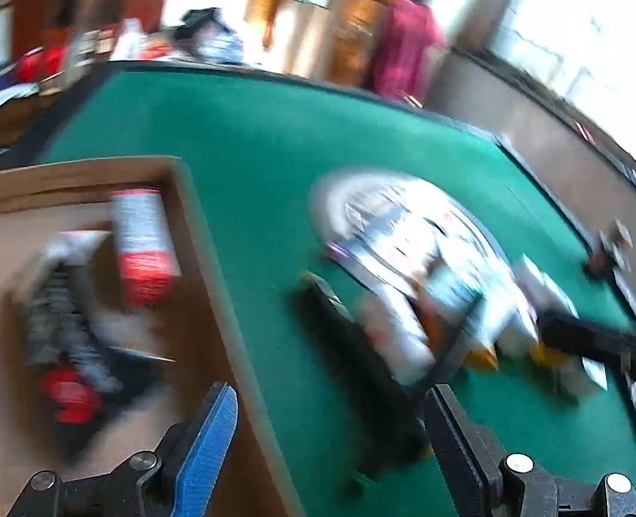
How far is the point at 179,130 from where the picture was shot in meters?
0.391

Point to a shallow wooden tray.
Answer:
(222, 304)

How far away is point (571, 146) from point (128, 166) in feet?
5.302

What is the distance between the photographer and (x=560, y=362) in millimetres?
261

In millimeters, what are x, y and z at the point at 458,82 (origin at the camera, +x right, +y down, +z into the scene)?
(788, -1036, 1835)

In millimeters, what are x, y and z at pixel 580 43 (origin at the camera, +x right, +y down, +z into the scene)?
(1238, -1103, 1205)

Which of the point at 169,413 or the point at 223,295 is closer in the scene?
the point at 169,413

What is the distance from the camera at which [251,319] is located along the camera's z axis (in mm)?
237

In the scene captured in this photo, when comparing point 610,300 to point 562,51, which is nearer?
point 610,300

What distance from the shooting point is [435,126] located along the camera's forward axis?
672 mm

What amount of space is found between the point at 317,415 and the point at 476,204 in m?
0.386

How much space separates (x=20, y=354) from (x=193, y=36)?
1866 millimetres

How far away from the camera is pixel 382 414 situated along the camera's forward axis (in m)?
0.210

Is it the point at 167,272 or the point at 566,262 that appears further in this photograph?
the point at 566,262

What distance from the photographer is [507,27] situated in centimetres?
163.4

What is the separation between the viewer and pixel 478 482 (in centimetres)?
6.6

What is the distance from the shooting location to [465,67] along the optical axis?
1776 mm

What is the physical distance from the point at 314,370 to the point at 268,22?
84.98 inches
